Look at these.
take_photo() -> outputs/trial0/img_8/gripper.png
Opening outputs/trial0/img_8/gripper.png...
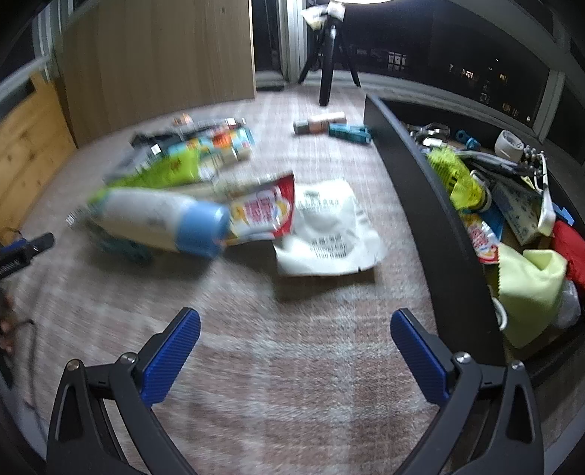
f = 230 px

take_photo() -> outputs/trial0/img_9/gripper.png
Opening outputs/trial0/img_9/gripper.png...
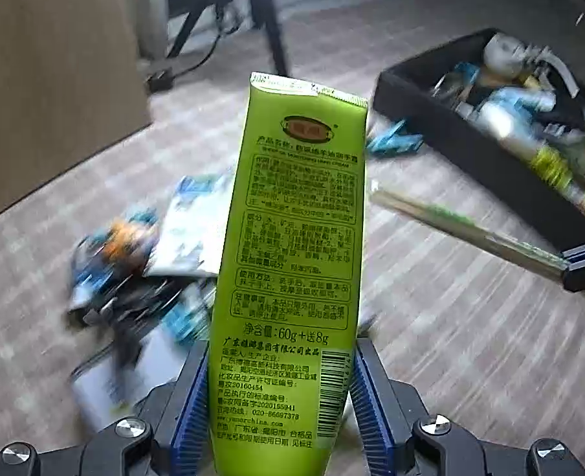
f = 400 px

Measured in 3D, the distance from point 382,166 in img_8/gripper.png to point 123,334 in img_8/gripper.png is 0.299 meters.
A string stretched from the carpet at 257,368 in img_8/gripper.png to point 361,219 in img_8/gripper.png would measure 0.131 meters.
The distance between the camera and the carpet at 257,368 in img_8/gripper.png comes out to 0.124 meters.
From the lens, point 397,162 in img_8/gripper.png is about 0.198 meters away.
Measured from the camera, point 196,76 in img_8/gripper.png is 0.335 meters away.
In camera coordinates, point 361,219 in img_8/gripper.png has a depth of 0.175 meters.
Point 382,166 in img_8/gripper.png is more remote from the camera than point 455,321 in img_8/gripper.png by 0.125 meters.
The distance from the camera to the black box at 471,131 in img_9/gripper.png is 0.305 meters.
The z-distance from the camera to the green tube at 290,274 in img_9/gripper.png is 0.107 meters.
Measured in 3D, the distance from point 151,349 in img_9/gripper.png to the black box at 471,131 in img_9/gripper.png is 0.292 meters.
